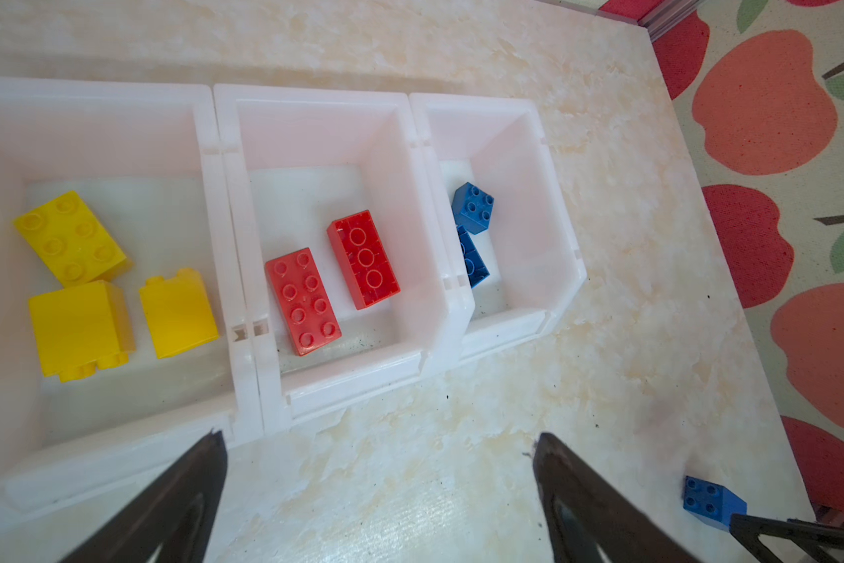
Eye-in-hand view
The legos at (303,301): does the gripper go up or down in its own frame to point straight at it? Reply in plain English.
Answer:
To aim directly at the legos at (303,301), the end effector must shift, in its own frame, down.
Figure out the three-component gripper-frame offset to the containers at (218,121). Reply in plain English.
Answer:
Head 8.2 cm to the left, 6.9 cm up and 12.6 cm forward.
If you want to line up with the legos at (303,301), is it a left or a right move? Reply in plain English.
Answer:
Left, that's it.
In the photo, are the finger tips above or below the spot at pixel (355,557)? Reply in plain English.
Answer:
The finger tips appear above the spot at pixel (355,557) in the photo.
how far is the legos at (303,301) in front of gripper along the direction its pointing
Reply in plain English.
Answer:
Something like 13.0 cm.
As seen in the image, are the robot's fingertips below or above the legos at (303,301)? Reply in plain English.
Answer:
In the image, the robot's fingertips are below the legos at (303,301).
